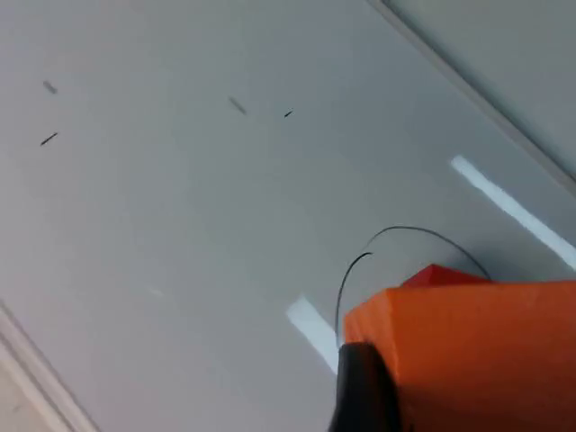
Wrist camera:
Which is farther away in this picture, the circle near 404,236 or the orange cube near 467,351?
circle

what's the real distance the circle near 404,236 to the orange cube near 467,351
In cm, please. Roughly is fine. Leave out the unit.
30

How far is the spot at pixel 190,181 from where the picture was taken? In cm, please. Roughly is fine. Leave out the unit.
39

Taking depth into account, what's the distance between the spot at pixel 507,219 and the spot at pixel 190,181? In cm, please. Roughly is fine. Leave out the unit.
24

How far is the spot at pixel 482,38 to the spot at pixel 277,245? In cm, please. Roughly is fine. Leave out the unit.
29

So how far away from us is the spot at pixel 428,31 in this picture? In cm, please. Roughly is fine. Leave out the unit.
50

